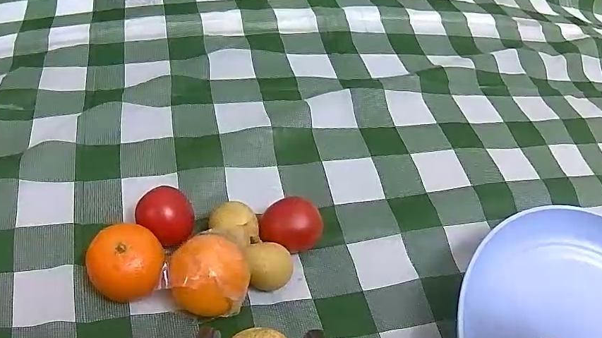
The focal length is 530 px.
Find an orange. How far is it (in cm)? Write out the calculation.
Location: (123, 255)
Opposite edges: (85, 262), (163, 262)
Span in pixels = 163 - 85 = 78 px
Physical span ~ 3.8 cm
Distance = focal length * physical span / span in pixels = 530 * 3.8 / 78 = 25.8 cm
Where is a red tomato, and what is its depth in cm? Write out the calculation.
Location: (292, 223)
Opposite edges: (265, 211), (321, 234)
Span in pixels = sqrt((321 - 265)**2 + (234 - 211)**2) = 61 px
Physical span ~ 3.2 cm
Distance = focal length * physical span / span in pixels = 530 * 3.2 / 61 = 27.8 cm
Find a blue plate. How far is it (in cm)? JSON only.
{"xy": [559, 274], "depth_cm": 28.3}
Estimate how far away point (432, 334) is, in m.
0.261
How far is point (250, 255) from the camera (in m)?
0.263
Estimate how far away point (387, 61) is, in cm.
40.6
